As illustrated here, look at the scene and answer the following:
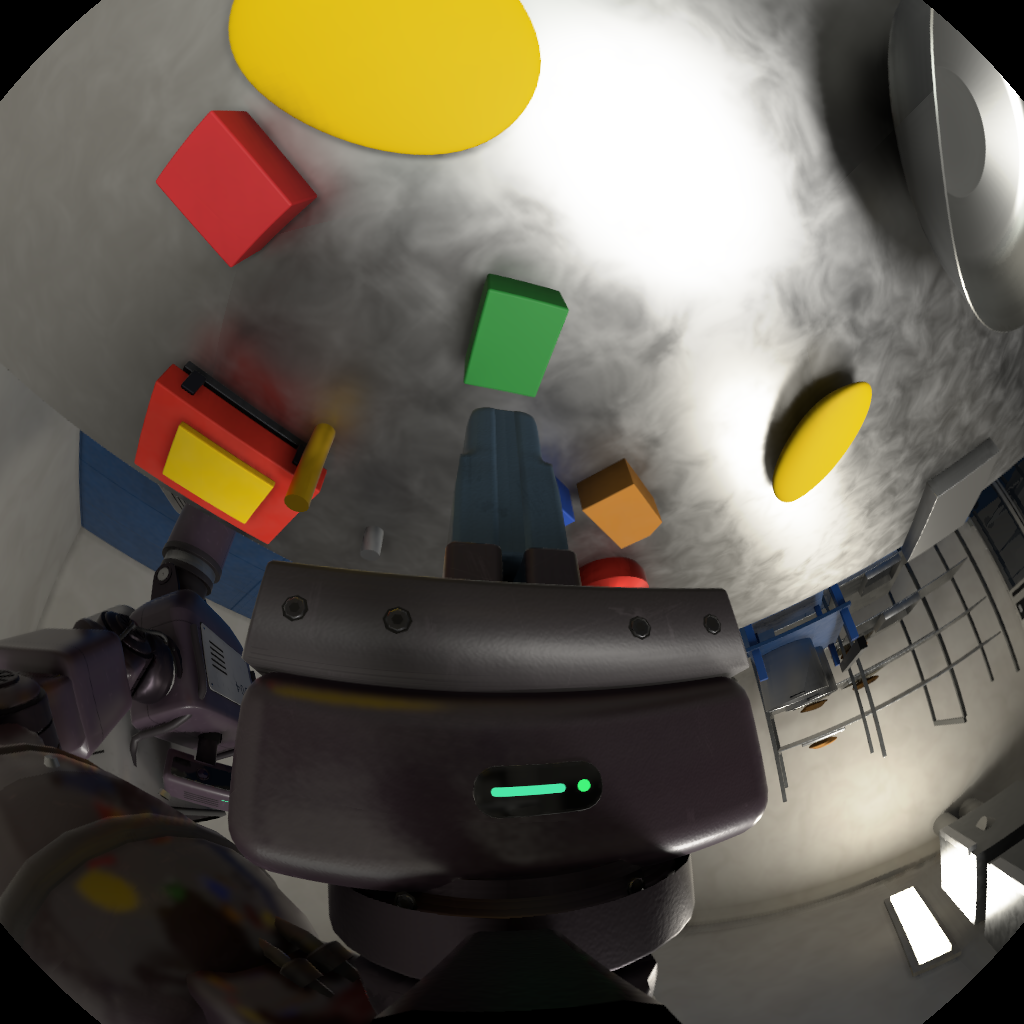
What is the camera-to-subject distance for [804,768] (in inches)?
112.79

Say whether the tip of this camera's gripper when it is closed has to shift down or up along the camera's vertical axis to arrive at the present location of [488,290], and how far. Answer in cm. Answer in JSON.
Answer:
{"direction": "up", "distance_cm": 11.9}

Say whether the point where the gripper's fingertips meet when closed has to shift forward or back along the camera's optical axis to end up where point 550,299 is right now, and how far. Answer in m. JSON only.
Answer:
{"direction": "forward", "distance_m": 0.106}

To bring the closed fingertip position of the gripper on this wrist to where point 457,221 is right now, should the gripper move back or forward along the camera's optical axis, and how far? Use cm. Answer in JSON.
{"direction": "forward", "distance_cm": 8.3}

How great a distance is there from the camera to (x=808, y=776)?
2.781 metres

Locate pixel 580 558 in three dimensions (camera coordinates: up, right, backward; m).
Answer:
(-0.064, 0.094, -0.537)

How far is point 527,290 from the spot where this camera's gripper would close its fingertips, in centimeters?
16.8

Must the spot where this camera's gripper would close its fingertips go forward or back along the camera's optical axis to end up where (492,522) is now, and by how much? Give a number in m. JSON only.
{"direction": "back", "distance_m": 0.044}

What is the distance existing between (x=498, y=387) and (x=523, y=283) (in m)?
0.079

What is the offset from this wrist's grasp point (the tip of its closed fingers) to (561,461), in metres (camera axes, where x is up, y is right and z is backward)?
(0.032, 0.056, -0.264)

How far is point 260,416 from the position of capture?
0.311 metres

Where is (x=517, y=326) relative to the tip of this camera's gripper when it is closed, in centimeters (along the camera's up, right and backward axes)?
(10.3, 1.0, -11.1)

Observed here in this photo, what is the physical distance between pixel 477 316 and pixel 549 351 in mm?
57

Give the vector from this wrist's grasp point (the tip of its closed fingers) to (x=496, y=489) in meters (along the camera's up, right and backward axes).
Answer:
(-0.014, 0.002, 0.037)

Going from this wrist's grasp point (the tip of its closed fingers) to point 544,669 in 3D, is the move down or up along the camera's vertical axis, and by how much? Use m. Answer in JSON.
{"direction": "down", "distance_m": 0.044}

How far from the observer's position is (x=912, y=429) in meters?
0.357

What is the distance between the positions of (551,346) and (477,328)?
0.170ft

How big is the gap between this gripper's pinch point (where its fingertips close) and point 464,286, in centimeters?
19.0

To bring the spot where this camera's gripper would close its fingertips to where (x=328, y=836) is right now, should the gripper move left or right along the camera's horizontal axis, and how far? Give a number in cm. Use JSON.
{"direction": "left", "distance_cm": 1.8}

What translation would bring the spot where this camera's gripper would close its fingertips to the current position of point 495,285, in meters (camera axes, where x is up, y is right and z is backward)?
(0.127, -0.005, -0.097)
